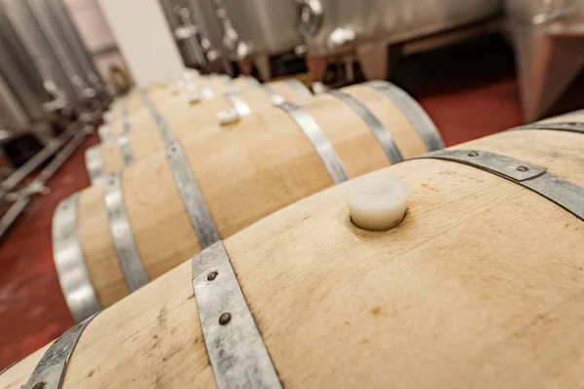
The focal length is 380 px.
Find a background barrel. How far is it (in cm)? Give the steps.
Position in the image: (225, 188)
Edge pixels: (55, 261), (415, 103)
Size in pixels = √((415 − 55)² + (261 − 103)²) = 393 px
True size ≈ 83.5 cm
Depth = focal length × true size / size in pixels = 380 × 83.5 / 393 = 80.7 cm
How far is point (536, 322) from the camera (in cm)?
36.3
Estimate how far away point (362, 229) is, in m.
0.49
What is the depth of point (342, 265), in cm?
44.6
